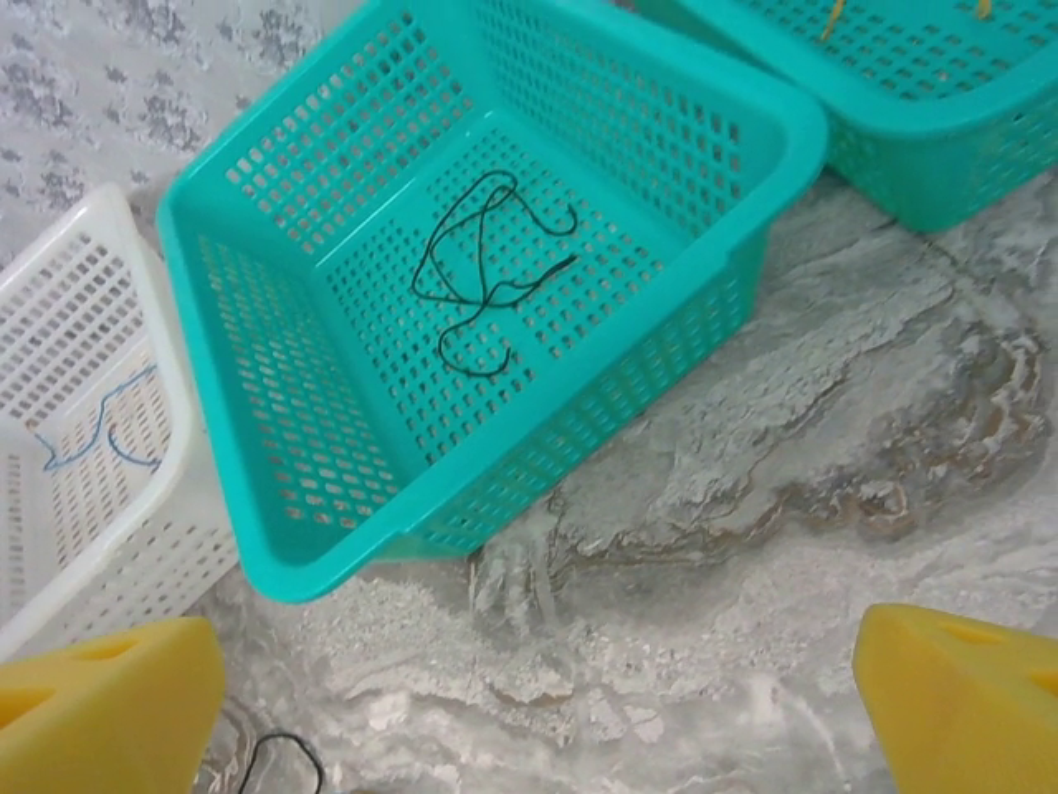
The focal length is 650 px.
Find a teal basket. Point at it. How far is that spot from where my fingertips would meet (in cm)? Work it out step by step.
Where the fingertips would meet: at (538, 642), depth ≈ 9.3 cm
Teal basket: at (361, 450), depth ≈ 34.3 cm
Forward = object depth − fingertip depth = 34.3 − 9.3 = 25.0 cm
Right of the fingertips ≈ -9.1 cm
Down from the fingertips ≈ -0.7 cm
Total distance = √(forward² + right² + down²) = √(25.0² + (-9.1)² + (-0.7)²) = 26.6 cm
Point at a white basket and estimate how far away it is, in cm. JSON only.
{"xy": [116, 533], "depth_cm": 28.1}
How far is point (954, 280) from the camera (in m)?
0.273
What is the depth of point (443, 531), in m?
0.269
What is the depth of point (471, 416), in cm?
35.4
